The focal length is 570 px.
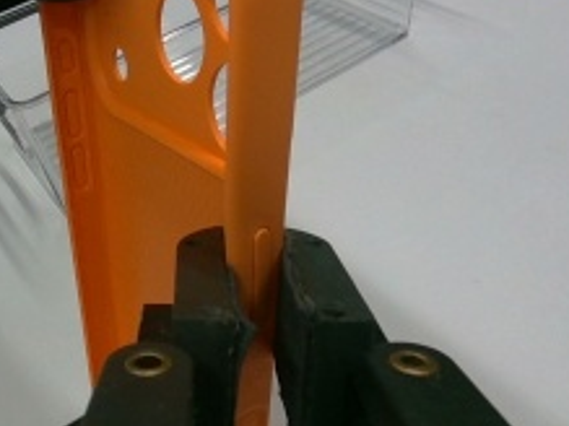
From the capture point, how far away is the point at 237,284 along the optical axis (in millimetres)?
87

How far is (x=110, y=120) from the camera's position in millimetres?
115

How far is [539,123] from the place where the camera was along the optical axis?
12.44 inches

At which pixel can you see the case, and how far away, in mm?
(146, 175), 110 mm

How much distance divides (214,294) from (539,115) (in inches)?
11.34

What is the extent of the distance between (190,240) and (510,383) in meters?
0.167

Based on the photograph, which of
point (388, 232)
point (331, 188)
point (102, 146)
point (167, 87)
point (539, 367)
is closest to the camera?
point (167, 87)

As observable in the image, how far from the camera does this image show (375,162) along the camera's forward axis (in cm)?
30.2

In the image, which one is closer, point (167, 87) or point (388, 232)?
point (167, 87)

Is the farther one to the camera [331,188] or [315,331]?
[331,188]

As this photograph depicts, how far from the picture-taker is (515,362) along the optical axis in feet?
0.724

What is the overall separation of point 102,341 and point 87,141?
7.2 centimetres

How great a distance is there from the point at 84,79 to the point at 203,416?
0.075 metres

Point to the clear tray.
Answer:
(341, 19)

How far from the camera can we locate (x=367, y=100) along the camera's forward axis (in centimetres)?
34.0

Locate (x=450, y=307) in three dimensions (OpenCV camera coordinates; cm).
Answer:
(6.6, 3.9, 23.8)

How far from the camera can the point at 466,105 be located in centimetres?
33.0

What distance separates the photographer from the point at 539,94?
333 mm

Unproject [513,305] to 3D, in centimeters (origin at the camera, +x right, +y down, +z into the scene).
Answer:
(9.0, 3.7, 23.9)
